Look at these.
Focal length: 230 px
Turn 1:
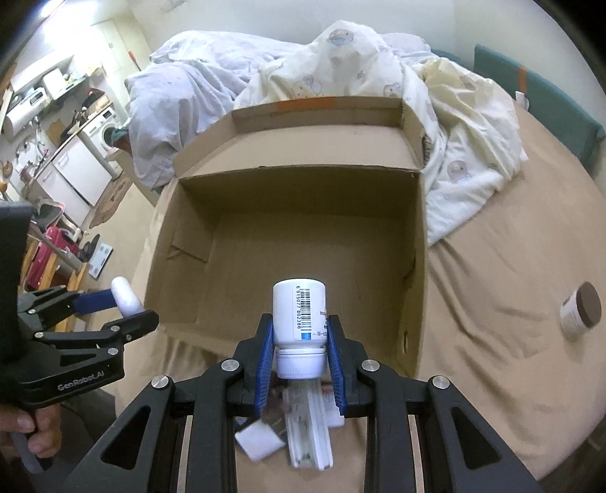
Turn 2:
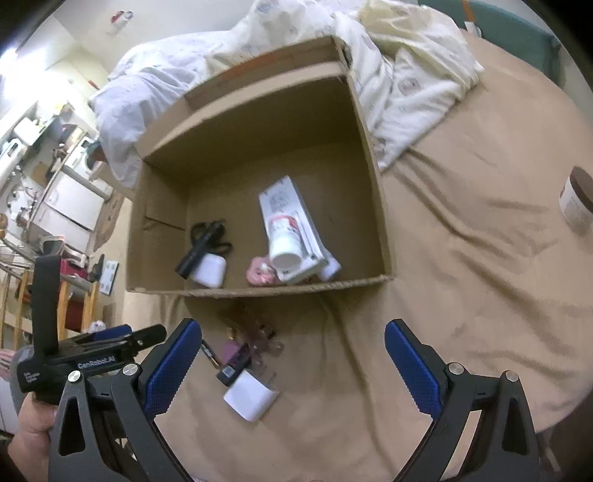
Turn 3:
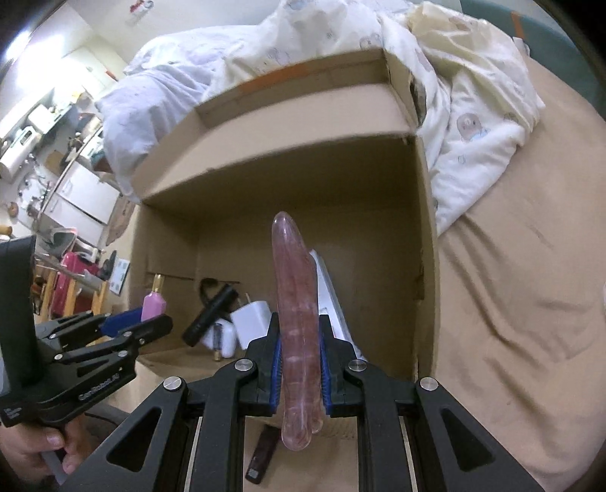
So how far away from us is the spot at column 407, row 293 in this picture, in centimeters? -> 19.6
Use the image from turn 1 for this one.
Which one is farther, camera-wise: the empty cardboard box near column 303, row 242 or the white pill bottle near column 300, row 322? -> empty cardboard box
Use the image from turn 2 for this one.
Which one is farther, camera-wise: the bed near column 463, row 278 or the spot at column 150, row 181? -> spot at column 150, row 181
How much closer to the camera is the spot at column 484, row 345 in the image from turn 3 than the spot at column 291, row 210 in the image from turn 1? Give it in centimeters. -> 15.2
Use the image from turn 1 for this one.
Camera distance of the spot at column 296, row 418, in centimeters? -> 20.3
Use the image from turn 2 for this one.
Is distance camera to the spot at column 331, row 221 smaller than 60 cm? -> yes
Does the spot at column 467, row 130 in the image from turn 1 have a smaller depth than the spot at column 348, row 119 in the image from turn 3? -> no
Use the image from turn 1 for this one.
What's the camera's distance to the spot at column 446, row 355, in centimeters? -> 21.6
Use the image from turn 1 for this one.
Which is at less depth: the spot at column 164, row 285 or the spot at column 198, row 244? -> spot at column 164, row 285
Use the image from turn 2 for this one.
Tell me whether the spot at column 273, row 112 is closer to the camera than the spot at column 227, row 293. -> no
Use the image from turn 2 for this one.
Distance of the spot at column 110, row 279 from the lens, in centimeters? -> 126.8
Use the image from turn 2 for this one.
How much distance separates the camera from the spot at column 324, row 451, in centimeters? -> 15.9
